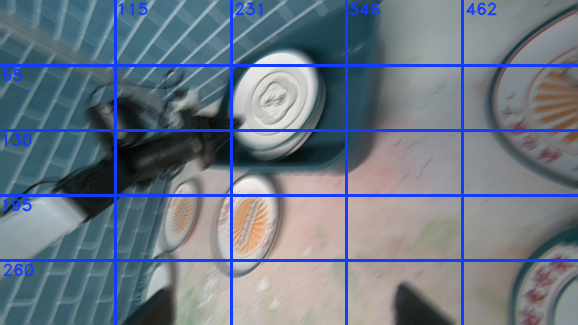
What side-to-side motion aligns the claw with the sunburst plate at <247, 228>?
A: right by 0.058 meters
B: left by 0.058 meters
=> B
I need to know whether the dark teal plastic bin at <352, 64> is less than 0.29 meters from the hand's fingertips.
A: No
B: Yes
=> A
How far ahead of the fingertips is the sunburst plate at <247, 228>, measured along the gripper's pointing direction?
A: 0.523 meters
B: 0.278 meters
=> B
